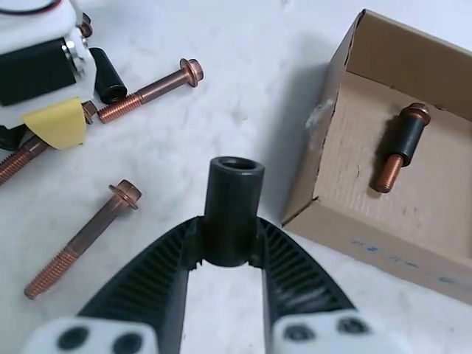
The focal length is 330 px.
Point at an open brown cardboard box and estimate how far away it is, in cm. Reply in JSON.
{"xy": [383, 235], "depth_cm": 16.3}
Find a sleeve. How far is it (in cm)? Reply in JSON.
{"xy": [402, 144], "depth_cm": 22.4}
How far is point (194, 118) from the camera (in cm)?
22.5
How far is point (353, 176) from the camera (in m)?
0.225
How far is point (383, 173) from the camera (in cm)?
22.2
